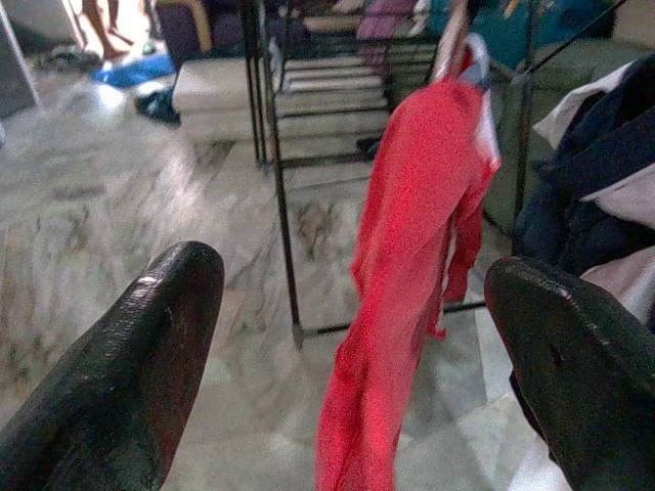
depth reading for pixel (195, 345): 8 cm
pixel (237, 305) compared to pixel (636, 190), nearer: pixel (636, 190)
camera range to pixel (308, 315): 96 cm
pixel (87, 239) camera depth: 115 cm
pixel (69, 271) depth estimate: 106 cm
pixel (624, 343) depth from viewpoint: 6 cm
